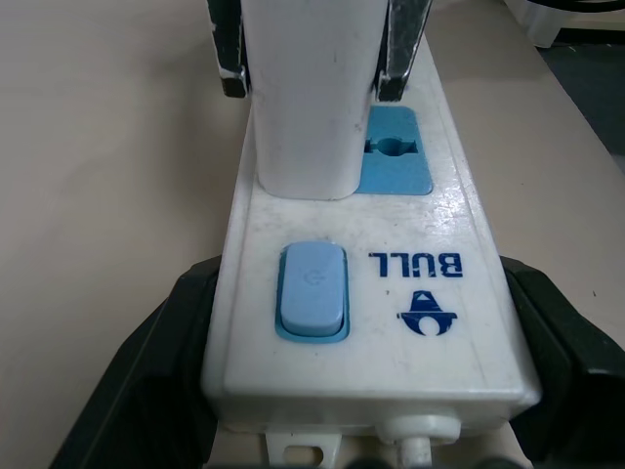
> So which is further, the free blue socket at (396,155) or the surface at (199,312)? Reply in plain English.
Of the free blue socket at (396,155) and the surface at (199,312), the more distant from the viewpoint is the free blue socket at (396,155).
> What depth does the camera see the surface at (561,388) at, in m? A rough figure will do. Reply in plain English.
From the lens, the surface at (561,388) is about 0.06 m away.
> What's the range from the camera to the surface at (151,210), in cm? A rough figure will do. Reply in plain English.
Looking through the camera, the surface at (151,210) is about 12 cm away.
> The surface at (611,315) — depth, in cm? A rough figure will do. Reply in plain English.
The distance from the camera to the surface at (611,315) is 11 cm.
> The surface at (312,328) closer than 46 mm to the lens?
Nope.
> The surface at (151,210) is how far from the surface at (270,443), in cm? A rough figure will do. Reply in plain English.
The distance of the surface at (270,443) from the surface at (151,210) is about 8 cm.
